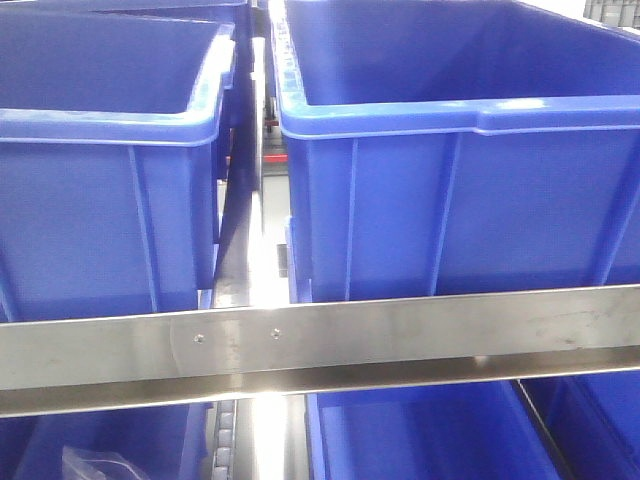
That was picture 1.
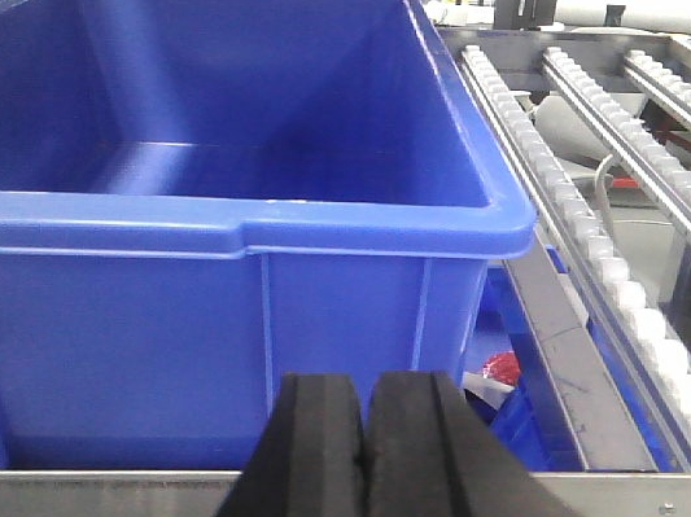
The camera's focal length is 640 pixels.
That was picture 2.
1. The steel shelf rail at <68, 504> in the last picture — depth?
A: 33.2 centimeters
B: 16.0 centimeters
A
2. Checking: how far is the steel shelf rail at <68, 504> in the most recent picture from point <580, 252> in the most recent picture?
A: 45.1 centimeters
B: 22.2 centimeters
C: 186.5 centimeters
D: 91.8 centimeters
A
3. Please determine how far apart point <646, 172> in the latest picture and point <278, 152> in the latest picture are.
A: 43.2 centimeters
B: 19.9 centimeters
A
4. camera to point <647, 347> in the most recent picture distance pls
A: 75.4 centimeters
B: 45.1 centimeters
B
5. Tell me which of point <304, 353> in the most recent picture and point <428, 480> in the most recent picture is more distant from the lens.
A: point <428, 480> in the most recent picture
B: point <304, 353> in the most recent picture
B
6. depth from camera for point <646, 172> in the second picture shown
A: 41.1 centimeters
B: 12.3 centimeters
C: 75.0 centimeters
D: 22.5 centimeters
C
